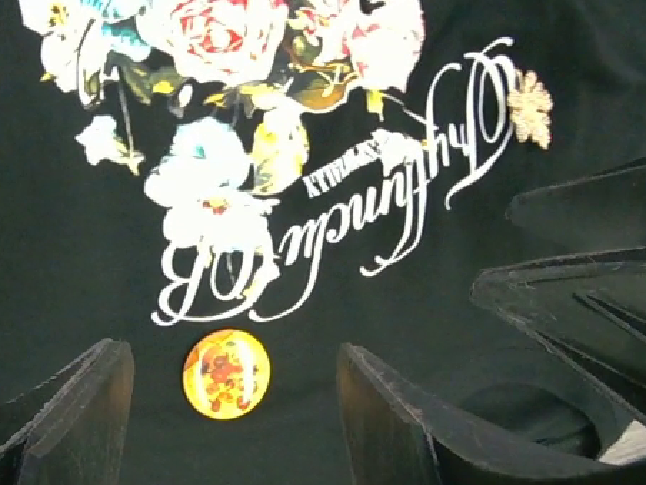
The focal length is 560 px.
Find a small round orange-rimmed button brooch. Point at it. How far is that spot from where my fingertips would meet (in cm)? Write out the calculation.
Where the fingertips would meet: pixel (233, 355), depth ≈ 14.9 cm
Small round orange-rimmed button brooch: pixel (226, 368), depth ≈ 26.9 cm
Ahead = object depth - fingertip depth = 26.9 - 14.9 = 12.0 cm
Right of the fingertips ≈ -0.6 cm
Down from the fingertips ≈ 2.1 cm
Distance = sqrt(ahead^2 + right^2 + down^2) = sqrt(12.0^2 + (-0.6)^2 + 2.1^2) = 12.2 cm
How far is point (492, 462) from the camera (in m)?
0.07
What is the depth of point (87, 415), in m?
0.11
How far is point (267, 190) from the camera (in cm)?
26.7
